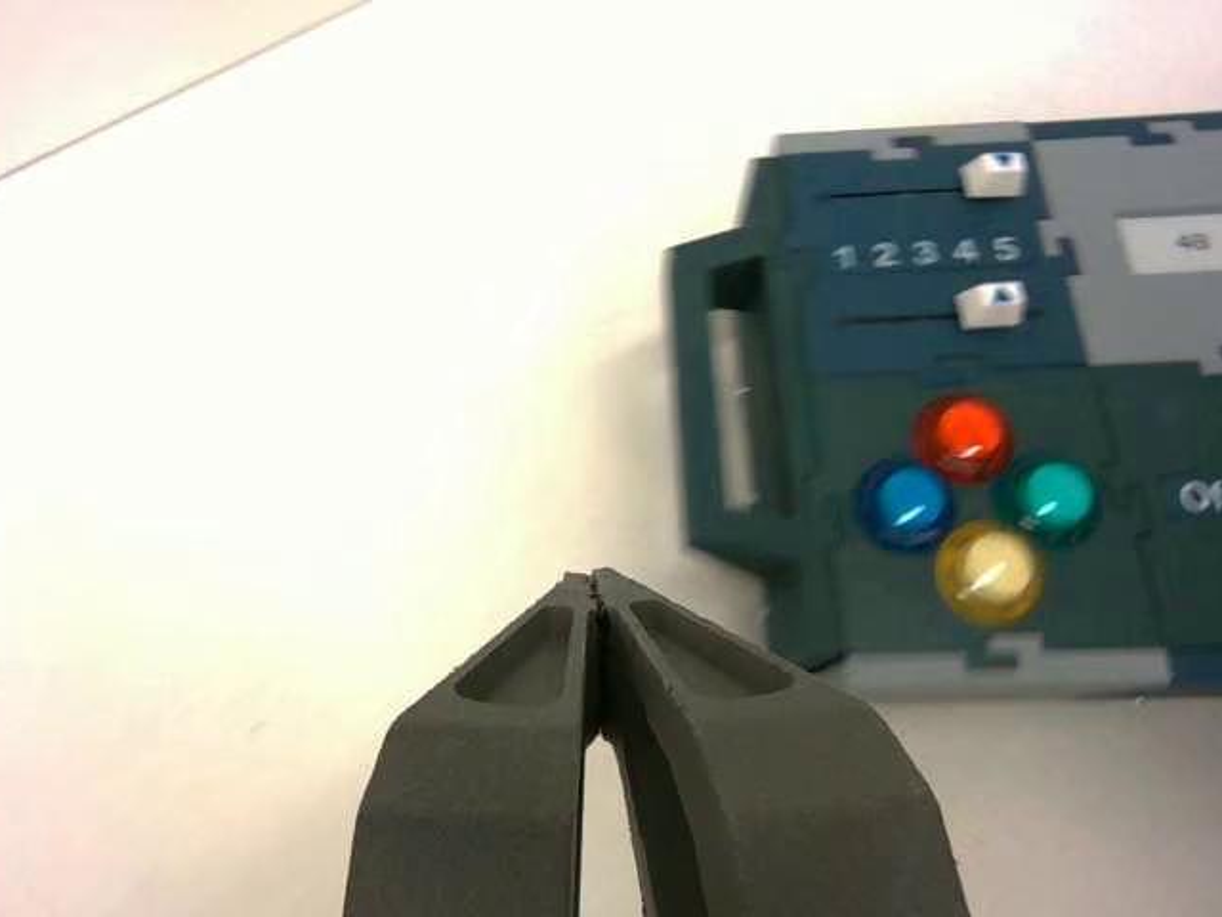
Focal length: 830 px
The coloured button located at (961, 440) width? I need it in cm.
3.1 cm
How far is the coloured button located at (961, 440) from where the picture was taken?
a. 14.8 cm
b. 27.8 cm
b. 27.8 cm
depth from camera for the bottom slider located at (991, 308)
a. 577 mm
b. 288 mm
b. 288 mm
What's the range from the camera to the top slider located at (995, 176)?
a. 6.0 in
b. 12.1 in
b. 12.1 in
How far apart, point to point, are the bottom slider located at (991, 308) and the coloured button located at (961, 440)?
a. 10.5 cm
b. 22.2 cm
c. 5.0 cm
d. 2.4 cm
c. 5.0 cm
